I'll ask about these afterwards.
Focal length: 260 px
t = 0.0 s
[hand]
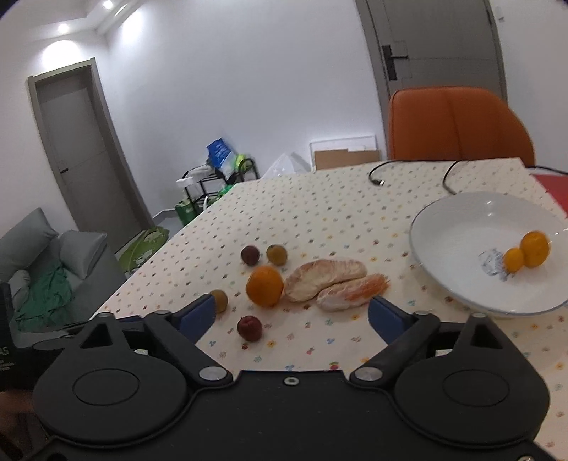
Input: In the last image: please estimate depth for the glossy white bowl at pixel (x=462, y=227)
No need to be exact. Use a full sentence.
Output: From the lens, the glossy white bowl at pixel (x=462, y=227) is about 0.3 metres away.
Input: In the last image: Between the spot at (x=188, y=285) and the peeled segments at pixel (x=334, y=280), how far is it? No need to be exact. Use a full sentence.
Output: In the real scene, the peeled segments at pixel (x=334, y=280) and the spot at (x=188, y=285) are separated by 0.2 metres, point to point.
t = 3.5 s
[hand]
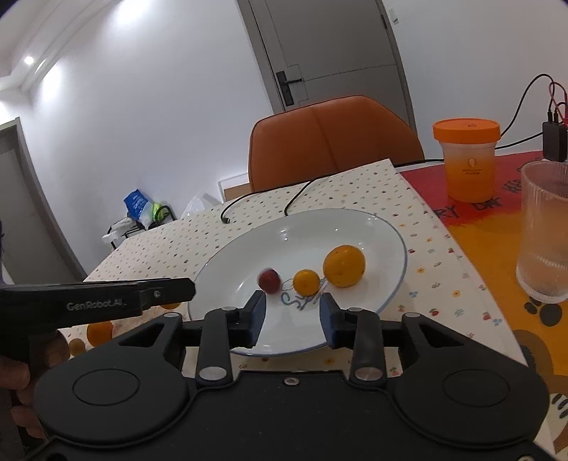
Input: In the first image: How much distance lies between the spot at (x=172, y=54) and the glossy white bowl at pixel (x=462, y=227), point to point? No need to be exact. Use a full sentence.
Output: Between the spot at (x=172, y=54) and the glossy white bowl at pixel (x=462, y=227), the distance is 2.4 metres.
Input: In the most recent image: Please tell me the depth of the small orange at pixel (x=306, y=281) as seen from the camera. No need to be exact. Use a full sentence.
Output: The distance from the camera to the small orange at pixel (x=306, y=281) is 0.2 metres.
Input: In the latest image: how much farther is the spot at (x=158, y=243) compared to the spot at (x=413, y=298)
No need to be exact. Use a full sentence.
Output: With the spot at (x=413, y=298) set to zero depth, the spot at (x=158, y=243) sits at 0.3 metres.
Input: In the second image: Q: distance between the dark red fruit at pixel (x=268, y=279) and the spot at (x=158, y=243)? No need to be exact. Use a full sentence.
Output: Measured point to point, the dark red fruit at pixel (x=268, y=279) and the spot at (x=158, y=243) are 0.4 metres apart.
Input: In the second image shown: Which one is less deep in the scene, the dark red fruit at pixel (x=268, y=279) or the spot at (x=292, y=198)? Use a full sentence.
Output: Between the spot at (x=292, y=198) and the dark red fruit at pixel (x=268, y=279), the nearer to the camera turns out to be the dark red fruit at pixel (x=268, y=279).
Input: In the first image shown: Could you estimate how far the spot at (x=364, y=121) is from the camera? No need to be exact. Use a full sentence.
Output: The estimated depth of the spot at (x=364, y=121) from the camera is 1.6 metres.
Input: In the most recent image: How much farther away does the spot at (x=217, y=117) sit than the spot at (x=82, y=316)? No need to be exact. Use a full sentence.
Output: Relative to the camera, the spot at (x=217, y=117) is deeper than the spot at (x=82, y=316) by 1.5 metres.
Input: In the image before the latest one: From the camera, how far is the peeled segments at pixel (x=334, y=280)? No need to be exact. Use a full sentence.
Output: Seen from the camera, the peeled segments at pixel (x=334, y=280) lies at a depth of 0.3 metres.
